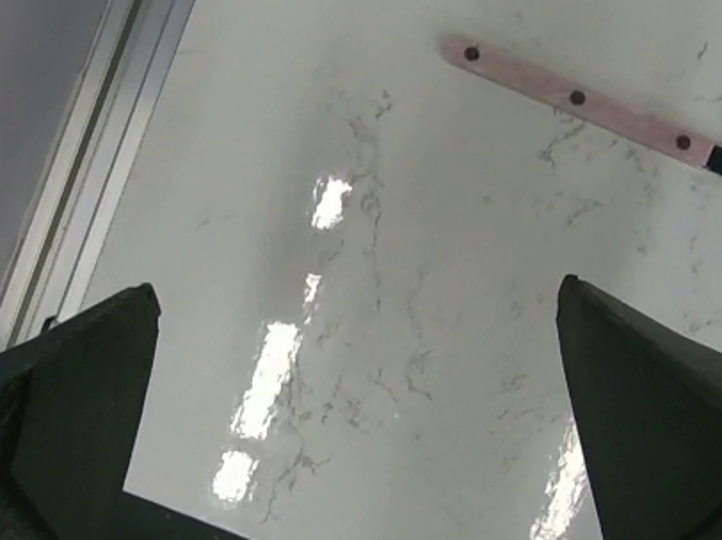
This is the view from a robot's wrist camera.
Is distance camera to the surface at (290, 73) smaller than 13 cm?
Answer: No
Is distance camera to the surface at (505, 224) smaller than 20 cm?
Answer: No
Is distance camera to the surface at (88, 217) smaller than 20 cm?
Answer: No
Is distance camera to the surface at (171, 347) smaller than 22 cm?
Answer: No
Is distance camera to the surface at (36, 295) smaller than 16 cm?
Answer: No
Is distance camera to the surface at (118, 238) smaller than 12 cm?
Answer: No
